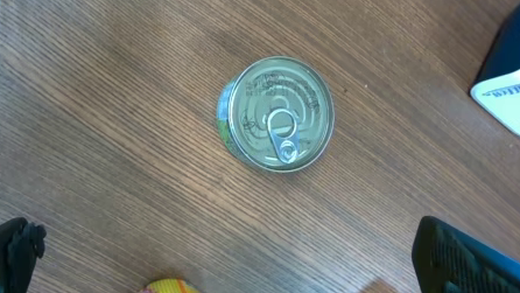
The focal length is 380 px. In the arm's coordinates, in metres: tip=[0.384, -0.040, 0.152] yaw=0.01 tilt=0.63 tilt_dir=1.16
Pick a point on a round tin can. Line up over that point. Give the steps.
Round tin can: at (275, 105)
Spot straight below the gripper: (151, 181)
Offset right in the picture ≈ 0.076 m
Offset up in the picture ≈ 0.051 m
Picture right, in the arm's axes = (cos(yaw), sin(yaw)) = (cos(0.01), sin(0.01)) = (1.000, 0.010)
Picture up, in the arm's axes = (-sin(yaw), cos(yaw)) = (-0.010, 1.000)
Move = offset right × picture right + offset up × picture up = 0.076 × (1.000, 0.010) + 0.051 × (-0.010, 1.000) = (0.075, 0.052) m
Target = tip + move = (0.384, -0.040) + (0.075, 0.052) = (0.459, 0.012) m
Distance to move = √(0.075² + 0.052²) = 0.091 m
Already lined up (within 0.02 m)? 0.091 ≥ 0.02, so no
